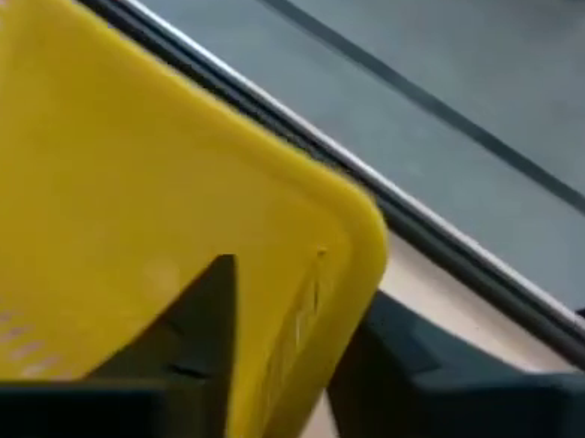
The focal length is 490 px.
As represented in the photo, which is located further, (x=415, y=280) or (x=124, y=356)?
(x=415, y=280)

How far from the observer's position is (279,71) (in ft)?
5.729

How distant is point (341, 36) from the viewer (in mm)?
1910

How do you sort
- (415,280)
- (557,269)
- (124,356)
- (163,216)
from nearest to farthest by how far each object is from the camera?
1. (124,356)
2. (163,216)
3. (415,280)
4. (557,269)

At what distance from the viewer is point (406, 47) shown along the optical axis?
1.974 m

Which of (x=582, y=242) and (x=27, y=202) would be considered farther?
(x=582, y=242)

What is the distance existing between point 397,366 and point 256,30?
1904 millimetres

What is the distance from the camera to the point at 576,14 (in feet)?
7.770

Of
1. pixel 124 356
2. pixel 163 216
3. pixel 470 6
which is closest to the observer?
pixel 124 356

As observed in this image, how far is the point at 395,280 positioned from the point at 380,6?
193.1 centimetres

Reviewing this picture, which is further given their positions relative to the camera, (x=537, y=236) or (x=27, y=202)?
(x=537, y=236)

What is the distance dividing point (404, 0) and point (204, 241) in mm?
2231

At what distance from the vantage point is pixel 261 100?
1.378ft

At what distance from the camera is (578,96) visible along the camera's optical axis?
6.844 ft

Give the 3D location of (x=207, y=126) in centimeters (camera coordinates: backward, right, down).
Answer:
(-8.0, -1.5, -1.6)

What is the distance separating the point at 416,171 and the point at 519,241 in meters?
0.392

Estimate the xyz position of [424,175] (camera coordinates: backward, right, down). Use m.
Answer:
(-1.686, 0.435, -0.147)

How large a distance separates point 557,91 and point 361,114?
89.5 centimetres

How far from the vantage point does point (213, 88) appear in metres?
0.418

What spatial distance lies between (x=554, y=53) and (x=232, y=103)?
2.205 m

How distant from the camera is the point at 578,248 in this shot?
1.696m

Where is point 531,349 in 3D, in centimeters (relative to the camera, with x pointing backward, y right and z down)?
(-39.7, 18.2, 10.0)

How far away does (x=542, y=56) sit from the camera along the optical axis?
2.153 meters
